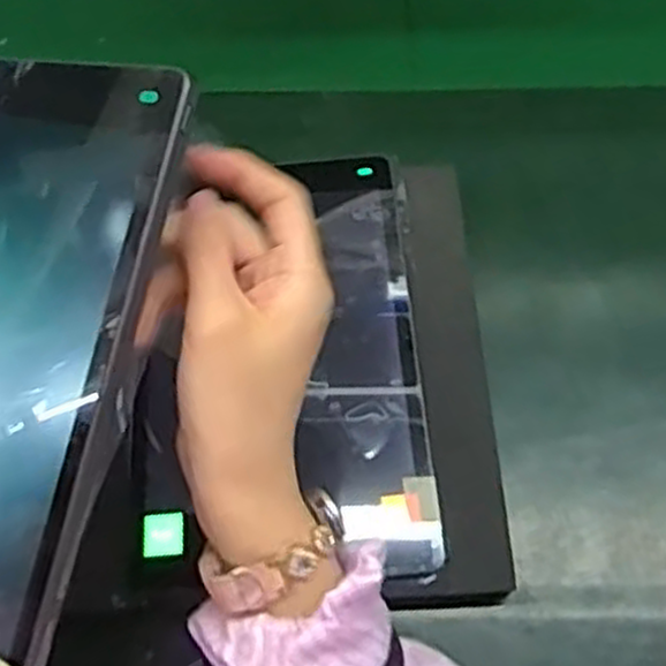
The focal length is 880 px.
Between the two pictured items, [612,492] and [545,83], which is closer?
[612,492]

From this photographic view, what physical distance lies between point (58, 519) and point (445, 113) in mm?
455

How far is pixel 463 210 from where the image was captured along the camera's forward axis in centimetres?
62.1

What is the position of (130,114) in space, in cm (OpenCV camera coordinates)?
(-7.4, -8.0, 31.3)

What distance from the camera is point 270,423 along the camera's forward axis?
0.331 m

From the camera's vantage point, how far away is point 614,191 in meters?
0.627

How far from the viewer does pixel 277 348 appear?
32.9 centimetres

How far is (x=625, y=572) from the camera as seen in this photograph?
1.767 ft

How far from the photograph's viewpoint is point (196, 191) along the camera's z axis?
354 millimetres

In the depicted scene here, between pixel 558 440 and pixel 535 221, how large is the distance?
0.155m

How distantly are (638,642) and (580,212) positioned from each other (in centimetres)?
27.2

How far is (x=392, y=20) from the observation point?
0.701 metres

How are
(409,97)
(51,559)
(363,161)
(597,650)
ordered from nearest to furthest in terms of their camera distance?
(51,559), (597,650), (363,161), (409,97)

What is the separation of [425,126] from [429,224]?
108 millimetres

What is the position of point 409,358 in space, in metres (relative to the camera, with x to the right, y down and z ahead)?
(0.046, 0.013, 0.543)

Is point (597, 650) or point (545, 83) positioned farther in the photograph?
point (545, 83)

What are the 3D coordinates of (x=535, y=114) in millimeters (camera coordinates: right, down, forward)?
(155, -168, 659)

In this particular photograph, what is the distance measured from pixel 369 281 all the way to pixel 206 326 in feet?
0.811

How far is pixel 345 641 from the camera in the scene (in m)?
0.328

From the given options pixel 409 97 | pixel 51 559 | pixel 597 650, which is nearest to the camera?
pixel 51 559

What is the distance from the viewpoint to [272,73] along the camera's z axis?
0.661 metres

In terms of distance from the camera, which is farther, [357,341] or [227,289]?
[357,341]
